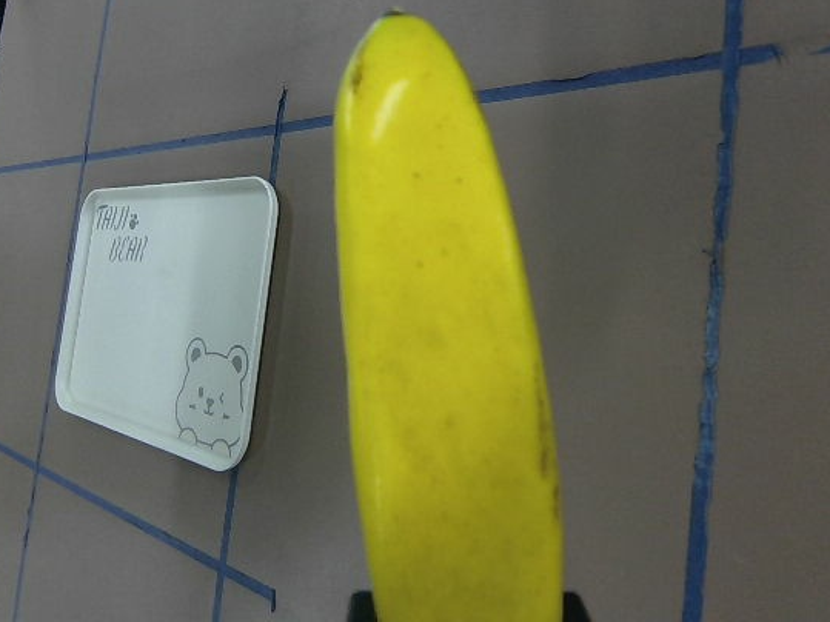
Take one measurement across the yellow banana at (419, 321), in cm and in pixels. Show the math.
Actual size: about 3.2 cm
Opposite edges: (345, 328), (532, 312)
Size in pixels = sqrt((532 - 345)^2 + (328 - 312)^2) = 188 px
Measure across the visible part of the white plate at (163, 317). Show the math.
Actual size: about 26.9 cm
Opposite edges: (147, 442), (181, 184)
Size in pixels = sqrt((181 - 147)^2 + (442 - 184)^2) = 260 px
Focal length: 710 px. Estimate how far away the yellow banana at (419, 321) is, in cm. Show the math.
Distance = focal length * actual size / size in pixels = 710 * 3.2 / 188 = 12.1 cm
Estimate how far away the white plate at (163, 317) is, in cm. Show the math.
Distance = focal length * actual size / size in pixels = 710 * 26.9 / 260 = 73.5 cm
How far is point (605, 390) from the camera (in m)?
0.419
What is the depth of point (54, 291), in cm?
93.6
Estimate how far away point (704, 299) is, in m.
0.389
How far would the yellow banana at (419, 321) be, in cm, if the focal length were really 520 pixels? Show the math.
Distance = focal length * actual size / size in pixels = 520 * 3.2 / 188 = 8.9 cm
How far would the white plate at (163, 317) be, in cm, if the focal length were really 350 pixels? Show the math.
Distance = focal length * actual size / size in pixels = 350 * 26.9 / 260 = 36.2 cm
